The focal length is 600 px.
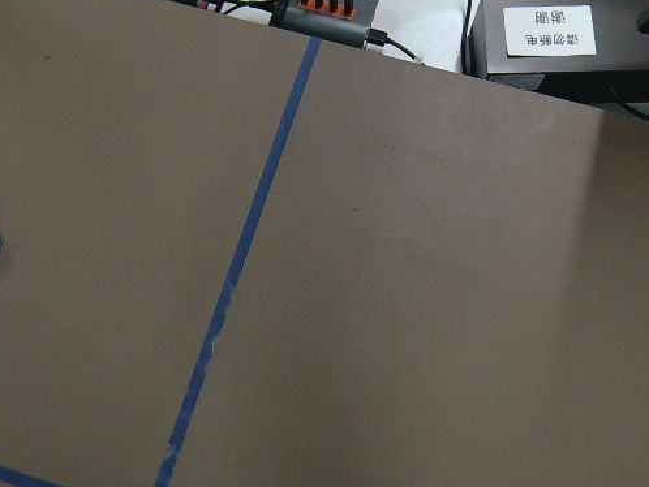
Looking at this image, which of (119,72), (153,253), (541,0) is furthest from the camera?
(541,0)

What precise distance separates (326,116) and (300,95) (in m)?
0.029

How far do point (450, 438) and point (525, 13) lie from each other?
1.249 ft

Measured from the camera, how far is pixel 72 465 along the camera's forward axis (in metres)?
0.452

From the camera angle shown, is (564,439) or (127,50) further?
(127,50)

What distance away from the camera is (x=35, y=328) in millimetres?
475

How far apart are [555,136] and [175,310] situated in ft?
1.098

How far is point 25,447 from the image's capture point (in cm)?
45.6

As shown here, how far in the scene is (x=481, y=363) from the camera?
451 mm

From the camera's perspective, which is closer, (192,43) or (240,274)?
(240,274)

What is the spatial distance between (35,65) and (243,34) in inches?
7.05

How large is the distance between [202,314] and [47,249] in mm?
137

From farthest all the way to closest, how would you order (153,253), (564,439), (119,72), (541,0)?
1. (541,0)
2. (119,72)
3. (153,253)
4. (564,439)

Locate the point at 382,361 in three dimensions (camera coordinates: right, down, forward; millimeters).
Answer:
(44, 89, 455)

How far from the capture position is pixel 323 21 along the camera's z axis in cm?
59.0

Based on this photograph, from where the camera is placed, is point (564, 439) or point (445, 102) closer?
point (564, 439)

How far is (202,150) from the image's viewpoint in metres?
0.497

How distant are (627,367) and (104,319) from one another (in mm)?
399

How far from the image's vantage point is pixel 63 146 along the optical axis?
50.5 centimetres

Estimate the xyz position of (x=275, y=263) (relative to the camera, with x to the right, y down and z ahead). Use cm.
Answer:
(-3.8, 1.6, 47.5)

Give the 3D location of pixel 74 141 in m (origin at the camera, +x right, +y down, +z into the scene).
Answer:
(-0.207, -0.085, 0.505)

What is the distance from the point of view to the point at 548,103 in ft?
1.608

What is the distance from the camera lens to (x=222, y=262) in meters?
0.477
